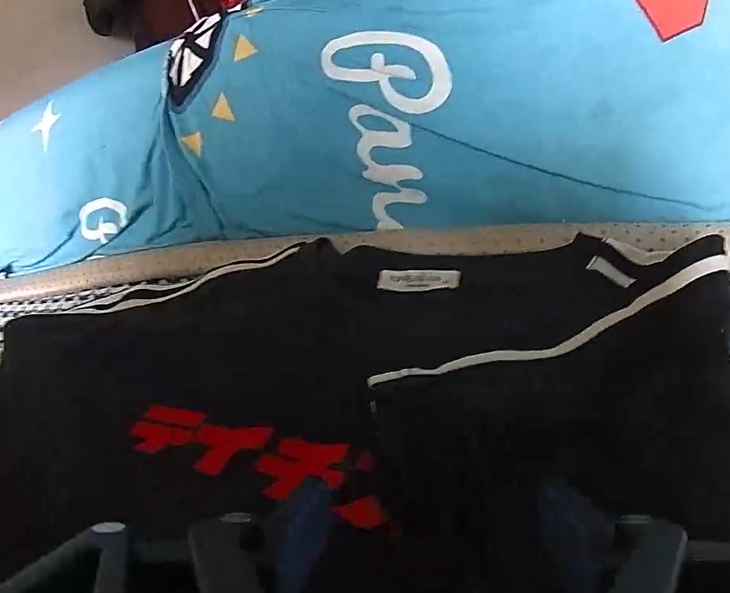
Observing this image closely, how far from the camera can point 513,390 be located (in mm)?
218

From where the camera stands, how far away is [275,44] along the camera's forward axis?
0.376 metres

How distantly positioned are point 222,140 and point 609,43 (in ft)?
0.884

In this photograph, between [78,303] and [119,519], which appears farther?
[78,303]

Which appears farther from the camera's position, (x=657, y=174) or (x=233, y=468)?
(x=657, y=174)

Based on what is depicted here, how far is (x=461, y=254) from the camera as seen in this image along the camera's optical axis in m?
0.314

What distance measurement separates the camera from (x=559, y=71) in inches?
11.92

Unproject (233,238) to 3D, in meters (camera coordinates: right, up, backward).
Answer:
(-0.098, 0.044, -0.431)

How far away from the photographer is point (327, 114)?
1.220 feet

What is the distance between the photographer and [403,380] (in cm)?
23.9

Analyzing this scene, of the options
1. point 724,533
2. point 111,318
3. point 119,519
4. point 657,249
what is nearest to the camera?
point 724,533

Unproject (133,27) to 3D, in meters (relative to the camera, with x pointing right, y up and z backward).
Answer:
(-0.750, 0.862, -1.635)

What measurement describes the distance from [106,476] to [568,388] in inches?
8.52

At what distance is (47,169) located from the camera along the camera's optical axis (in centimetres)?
51.4

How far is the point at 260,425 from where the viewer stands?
25.5 centimetres

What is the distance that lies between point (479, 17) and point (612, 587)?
323 mm

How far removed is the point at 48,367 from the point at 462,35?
13.26 inches
